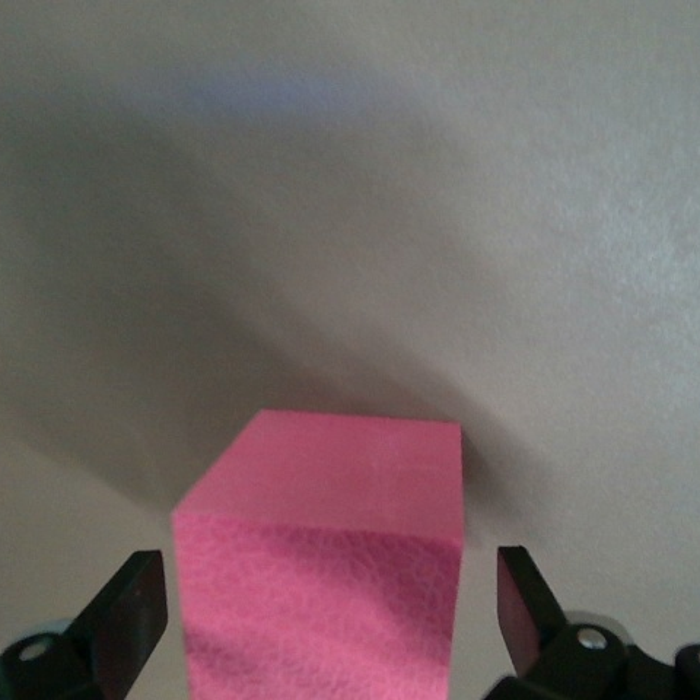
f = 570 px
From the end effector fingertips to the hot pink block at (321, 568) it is 0.05 m.
